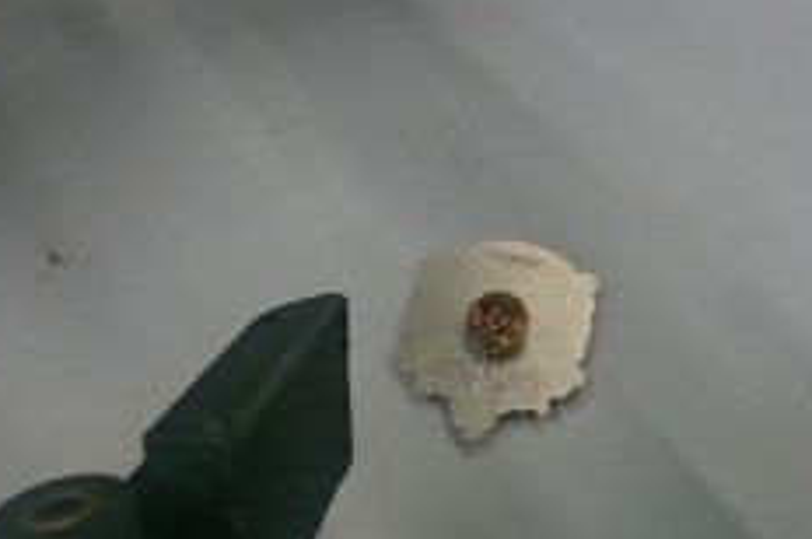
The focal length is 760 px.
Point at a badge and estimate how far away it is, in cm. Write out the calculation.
Position in the image: (495, 337)
Opposite edges: (412, 315), (579, 366)
Size in the image = √((579 − 412)² + (366 − 315)²) = 175 px
Actual size ≈ 3.2 cm
Depth = focal length × actual size / size in the image = 760 × 3.2 / 175 = 13.9 cm
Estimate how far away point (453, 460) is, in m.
0.127
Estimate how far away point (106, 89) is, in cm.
17.5
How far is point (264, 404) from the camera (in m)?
0.071
